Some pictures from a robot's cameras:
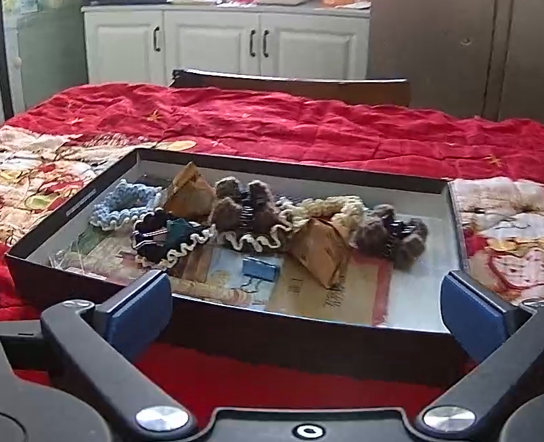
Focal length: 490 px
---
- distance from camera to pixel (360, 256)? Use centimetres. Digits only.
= 38.6
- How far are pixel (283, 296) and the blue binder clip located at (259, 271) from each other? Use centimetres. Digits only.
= 3.0
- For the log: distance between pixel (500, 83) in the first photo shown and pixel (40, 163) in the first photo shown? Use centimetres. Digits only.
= 133.5
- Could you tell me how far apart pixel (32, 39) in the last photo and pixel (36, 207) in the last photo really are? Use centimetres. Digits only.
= 193.4
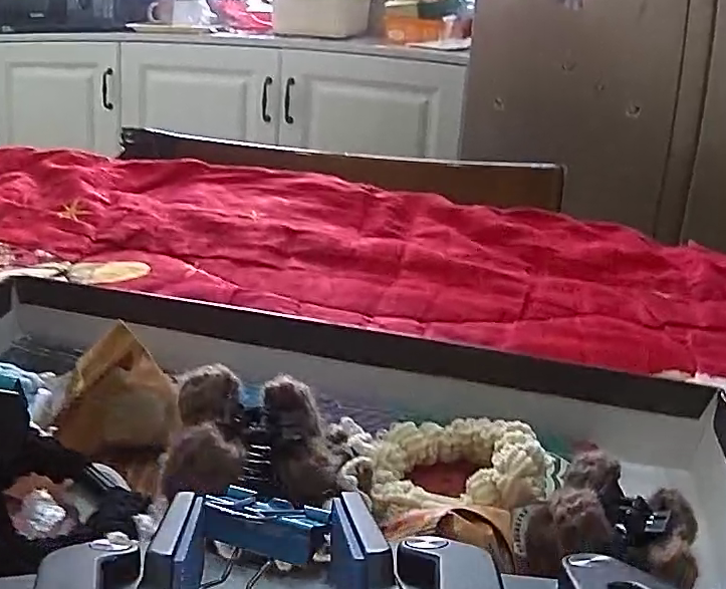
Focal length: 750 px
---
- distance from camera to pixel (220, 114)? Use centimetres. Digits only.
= 182.7
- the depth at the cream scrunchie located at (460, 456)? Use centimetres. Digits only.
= 26.5
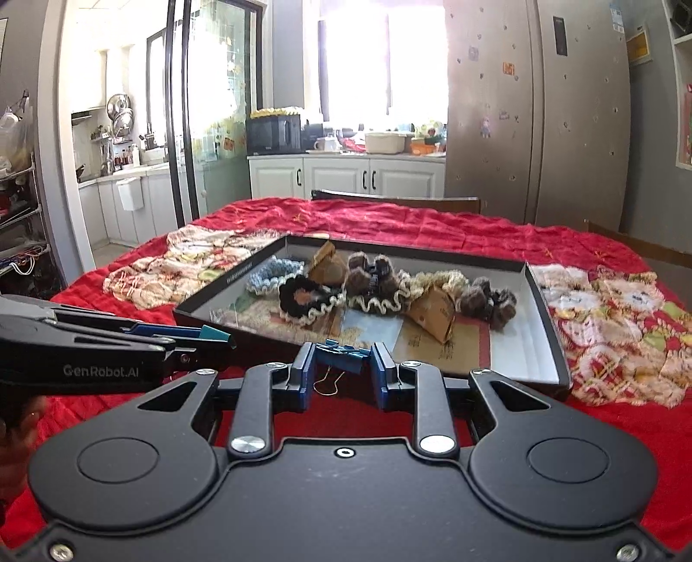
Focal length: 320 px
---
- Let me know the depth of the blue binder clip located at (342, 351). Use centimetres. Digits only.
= 13.6
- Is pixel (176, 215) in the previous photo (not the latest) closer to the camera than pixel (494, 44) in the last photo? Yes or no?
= yes
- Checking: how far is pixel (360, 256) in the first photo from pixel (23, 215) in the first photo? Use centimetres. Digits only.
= 32.3
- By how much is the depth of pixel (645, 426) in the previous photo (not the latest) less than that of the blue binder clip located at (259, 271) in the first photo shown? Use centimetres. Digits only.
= 7.6
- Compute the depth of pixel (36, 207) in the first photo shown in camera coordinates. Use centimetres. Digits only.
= 46.2
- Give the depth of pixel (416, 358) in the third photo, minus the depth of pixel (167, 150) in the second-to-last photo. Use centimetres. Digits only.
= -50.5
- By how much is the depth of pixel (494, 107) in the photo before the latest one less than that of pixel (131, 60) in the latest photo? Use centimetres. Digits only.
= 133.5
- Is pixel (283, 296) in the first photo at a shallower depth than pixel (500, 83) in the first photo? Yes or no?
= yes
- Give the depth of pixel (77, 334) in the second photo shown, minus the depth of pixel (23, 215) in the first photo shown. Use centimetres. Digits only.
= -12.7
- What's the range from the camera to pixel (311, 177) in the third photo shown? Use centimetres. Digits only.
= 200.5
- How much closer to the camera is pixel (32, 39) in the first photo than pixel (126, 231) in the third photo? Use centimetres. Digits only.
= 81.7
